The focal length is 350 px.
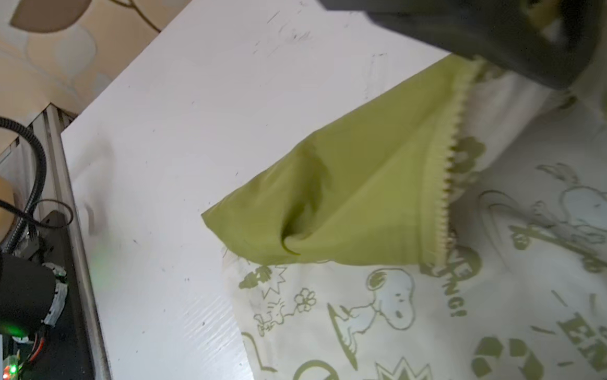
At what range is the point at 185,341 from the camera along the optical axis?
0.809 feet

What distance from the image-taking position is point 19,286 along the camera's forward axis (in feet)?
0.86

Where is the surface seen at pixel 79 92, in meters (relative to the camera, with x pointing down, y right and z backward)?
(-0.138, -0.342, -0.506)

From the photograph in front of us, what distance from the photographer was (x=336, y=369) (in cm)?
20.1

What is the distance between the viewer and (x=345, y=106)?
0.28 meters

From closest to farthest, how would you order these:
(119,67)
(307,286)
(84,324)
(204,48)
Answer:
(307,286), (84,324), (204,48), (119,67)

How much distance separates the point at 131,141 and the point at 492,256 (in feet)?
1.16

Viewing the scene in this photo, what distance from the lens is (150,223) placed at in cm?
31.2

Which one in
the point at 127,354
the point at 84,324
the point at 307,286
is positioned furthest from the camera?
the point at 84,324

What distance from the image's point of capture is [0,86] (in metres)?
0.44

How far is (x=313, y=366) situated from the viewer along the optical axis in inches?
8.10

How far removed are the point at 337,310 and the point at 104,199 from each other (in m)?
0.28

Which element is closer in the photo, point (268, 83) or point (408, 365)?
point (408, 365)

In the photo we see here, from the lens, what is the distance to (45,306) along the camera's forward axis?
0.28m

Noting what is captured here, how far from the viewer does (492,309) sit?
0.19 m

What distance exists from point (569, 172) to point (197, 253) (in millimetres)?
246

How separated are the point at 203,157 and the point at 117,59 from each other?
31.0 centimetres

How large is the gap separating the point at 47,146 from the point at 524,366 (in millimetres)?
545

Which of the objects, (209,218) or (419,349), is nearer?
(419,349)

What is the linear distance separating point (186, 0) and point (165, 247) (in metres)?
0.39

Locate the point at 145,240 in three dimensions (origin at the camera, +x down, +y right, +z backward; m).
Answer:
(0.044, -0.146, -0.306)

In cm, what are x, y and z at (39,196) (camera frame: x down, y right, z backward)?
(0.7, -30.2, -36.8)

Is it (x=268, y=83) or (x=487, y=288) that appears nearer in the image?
(x=487, y=288)
